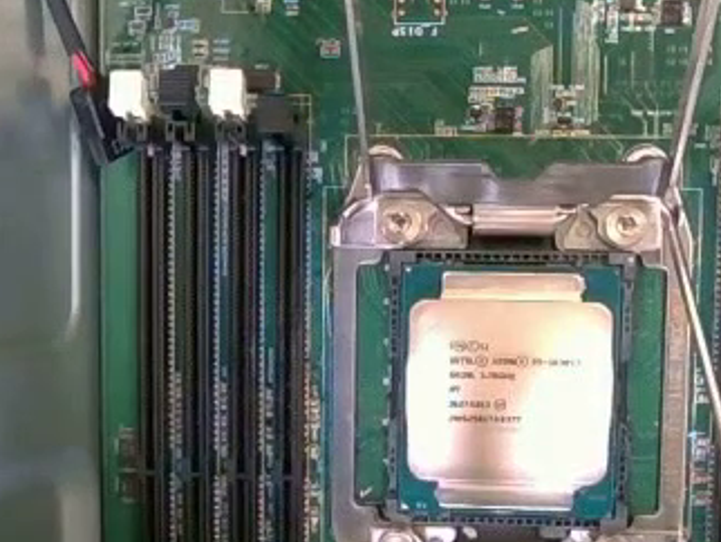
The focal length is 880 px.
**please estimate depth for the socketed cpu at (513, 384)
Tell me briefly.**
In this image, the depth of the socketed cpu at (513, 384) is roughly 7.1 in.

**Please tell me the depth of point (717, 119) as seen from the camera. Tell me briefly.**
Point (717, 119) is at a depth of 7.3 in.

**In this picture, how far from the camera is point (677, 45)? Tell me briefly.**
The depth of point (677, 45) is 7.4 in.

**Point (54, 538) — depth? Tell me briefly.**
In this image, the depth of point (54, 538) is roughly 7.5 in.

